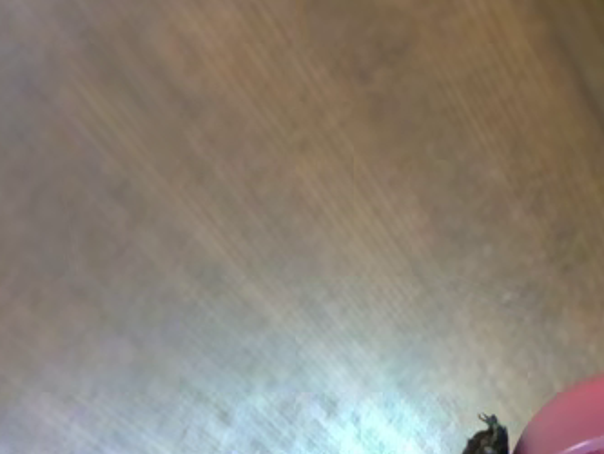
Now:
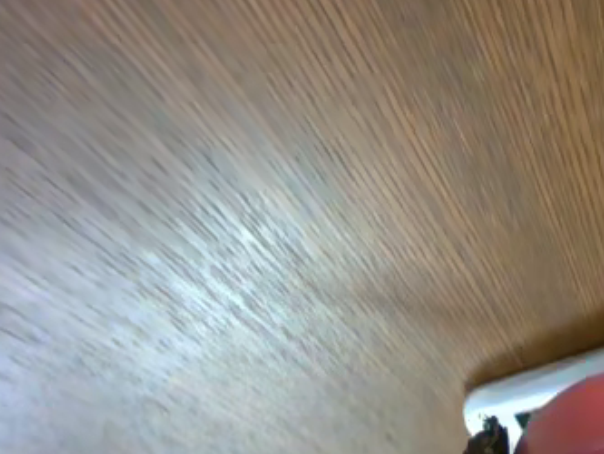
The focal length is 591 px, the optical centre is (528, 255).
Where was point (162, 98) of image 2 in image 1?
[329, 375]
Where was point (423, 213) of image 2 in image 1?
hidden
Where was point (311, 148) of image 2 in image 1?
[435, 400]
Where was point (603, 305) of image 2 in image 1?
out of view
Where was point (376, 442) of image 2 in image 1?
out of view
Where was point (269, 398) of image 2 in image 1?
out of view
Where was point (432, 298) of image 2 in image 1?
out of view
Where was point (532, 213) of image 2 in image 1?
out of view
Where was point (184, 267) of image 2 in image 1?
out of view
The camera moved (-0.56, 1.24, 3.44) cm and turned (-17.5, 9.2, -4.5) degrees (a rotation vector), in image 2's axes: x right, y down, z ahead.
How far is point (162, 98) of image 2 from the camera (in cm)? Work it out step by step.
Same point in image 1: (329, 375)
Lens distortion: small
With the camera's turn undone = (329, 375) rotated by (17.5, -9.2, 4.5) degrees = (217, 174)
Shift in y = 174 - 98 = 76 px
Pixels from centre = 174 - 255 = -81 px
Depth = (focal length * move down - pixels from centre * move ahead) / shift = (591 * 1.24 - (-81) * 3.44) / 76 = (732.84 - (-278.64)) / 76 = 1011.48 / 76 = 13.3 cm
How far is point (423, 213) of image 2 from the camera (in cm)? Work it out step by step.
Same point in image 1: hidden, so can't triangulate
Depth by eye: about 17.5 cm
